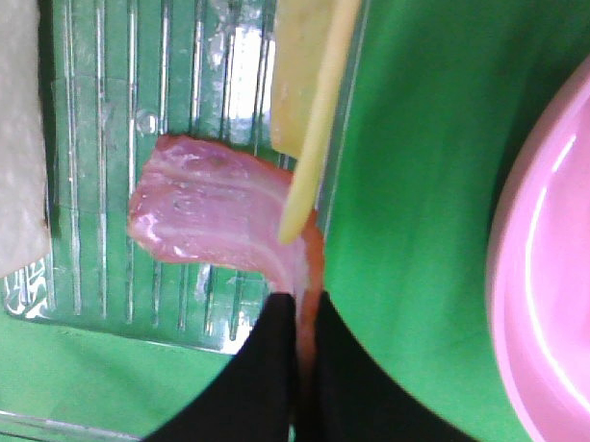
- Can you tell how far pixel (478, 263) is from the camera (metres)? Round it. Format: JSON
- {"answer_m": 0.18}
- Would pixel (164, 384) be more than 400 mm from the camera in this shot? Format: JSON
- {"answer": false}
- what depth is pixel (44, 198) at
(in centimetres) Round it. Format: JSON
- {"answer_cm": 18}
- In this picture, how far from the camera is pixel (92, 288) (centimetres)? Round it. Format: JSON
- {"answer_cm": 20}
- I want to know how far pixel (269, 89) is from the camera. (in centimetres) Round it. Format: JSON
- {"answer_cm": 16}
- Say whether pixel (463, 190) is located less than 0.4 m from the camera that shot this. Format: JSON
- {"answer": true}
